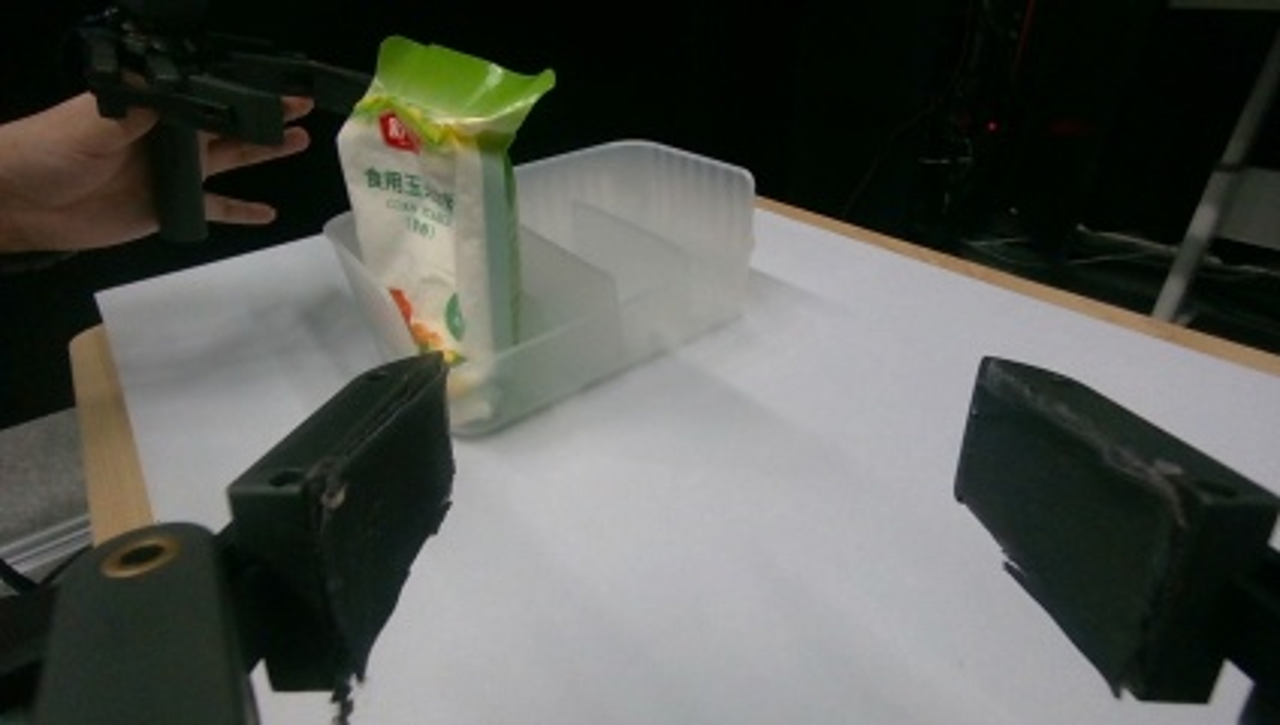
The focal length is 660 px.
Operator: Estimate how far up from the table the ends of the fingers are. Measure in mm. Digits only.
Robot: 155
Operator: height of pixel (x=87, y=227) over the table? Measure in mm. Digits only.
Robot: 103
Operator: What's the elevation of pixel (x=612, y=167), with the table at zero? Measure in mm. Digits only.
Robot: 81
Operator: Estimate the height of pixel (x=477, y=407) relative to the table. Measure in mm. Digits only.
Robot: 25
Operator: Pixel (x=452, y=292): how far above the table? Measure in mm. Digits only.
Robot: 75
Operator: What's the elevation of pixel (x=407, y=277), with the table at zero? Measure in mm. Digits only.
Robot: 74
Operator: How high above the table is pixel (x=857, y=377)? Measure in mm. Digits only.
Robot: 0
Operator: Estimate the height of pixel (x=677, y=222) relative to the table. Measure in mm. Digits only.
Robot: 48
